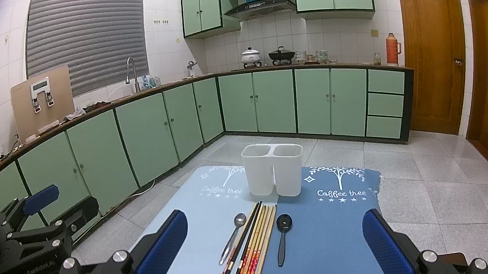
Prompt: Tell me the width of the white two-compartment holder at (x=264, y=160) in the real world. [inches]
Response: 5.7 inches

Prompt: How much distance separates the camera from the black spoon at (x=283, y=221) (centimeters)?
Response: 46.1 centimeters

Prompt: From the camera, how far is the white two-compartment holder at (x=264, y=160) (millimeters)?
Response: 522 millimeters

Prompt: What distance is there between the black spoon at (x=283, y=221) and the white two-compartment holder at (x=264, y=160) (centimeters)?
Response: 15.6 centimeters

